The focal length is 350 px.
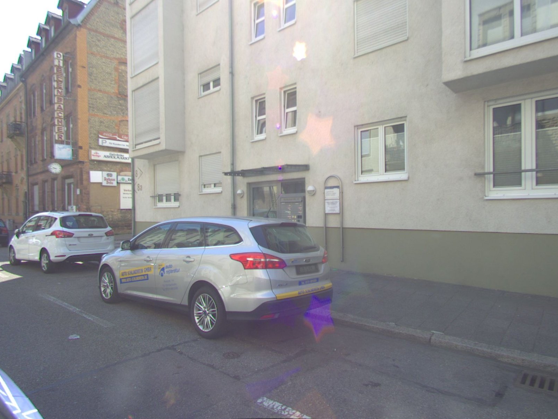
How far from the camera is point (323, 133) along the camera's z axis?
8.40 meters

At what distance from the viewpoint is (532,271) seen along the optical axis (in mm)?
5697

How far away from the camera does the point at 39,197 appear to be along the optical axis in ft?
83.3

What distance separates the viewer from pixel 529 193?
5.81 meters

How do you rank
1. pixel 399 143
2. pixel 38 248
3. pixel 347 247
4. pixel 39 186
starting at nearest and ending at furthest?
pixel 399 143 → pixel 347 247 → pixel 38 248 → pixel 39 186

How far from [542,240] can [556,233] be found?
206mm

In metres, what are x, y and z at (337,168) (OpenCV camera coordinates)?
(1.37, -0.93, 8.17)

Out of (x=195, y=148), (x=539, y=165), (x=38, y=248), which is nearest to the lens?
(x=539, y=165)

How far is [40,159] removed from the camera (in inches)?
992

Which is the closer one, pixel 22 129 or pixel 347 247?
pixel 347 247

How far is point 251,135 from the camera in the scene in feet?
33.2

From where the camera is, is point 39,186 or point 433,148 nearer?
point 433,148

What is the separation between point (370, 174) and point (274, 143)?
2950mm

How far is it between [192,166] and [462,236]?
347 inches

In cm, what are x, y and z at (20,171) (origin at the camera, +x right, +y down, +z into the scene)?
(-2128, -302, 2855)

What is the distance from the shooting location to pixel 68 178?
1967cm

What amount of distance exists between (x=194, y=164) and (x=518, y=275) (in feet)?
31.8

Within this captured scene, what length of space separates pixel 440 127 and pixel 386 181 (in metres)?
1.40

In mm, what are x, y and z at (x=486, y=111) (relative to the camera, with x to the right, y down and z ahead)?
(3633, -1667, 6102)

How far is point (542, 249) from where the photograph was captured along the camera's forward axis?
5.61m

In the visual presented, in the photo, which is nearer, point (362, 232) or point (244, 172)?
point (362, 232)

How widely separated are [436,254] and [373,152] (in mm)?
2486

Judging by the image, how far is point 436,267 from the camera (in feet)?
22.0
